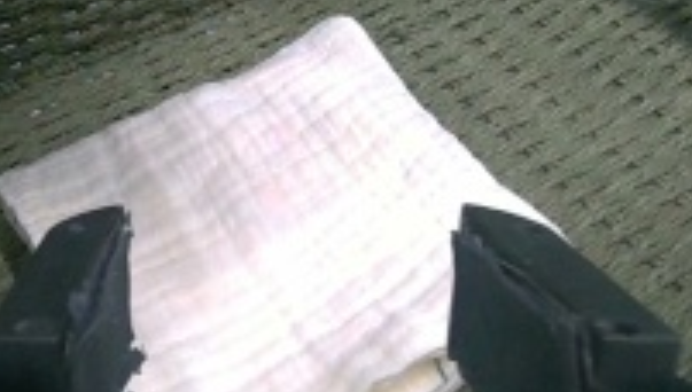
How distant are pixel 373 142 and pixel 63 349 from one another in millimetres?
198

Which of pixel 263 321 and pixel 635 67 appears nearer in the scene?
pixel 263 321

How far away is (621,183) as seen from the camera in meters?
0.289

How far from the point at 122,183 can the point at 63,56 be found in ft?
0.303

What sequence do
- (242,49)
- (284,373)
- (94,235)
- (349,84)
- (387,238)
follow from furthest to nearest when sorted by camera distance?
(242,49) → (349,84) → (387,238) → (284,373) → (94,235)

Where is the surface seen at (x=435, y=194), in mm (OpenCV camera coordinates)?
(27, 0, 246)

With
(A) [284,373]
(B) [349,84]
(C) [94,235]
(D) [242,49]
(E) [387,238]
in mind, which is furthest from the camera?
(D) [242,49]

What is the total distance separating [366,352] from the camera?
0.686 feet

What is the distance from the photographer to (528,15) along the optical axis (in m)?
0.343

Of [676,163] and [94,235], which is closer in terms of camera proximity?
[94,235]

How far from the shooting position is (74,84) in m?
0.296

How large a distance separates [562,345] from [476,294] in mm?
20

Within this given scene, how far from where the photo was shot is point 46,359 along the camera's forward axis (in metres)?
0.067

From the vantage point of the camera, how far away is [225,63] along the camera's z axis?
31.1 cm

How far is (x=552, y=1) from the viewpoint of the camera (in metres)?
0.349

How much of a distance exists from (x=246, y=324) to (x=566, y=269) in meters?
0.142

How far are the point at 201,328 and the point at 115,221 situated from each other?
0.125m

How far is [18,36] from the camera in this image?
276 mm

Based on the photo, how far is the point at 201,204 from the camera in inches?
9.36

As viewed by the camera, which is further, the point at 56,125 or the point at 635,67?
the point at 635,67

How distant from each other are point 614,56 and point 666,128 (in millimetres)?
42

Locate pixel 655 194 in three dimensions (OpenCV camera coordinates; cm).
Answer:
(10.9, 0.0, 28.7)

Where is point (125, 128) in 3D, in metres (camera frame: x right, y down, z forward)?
(-0.076, -0.023, 0.251)
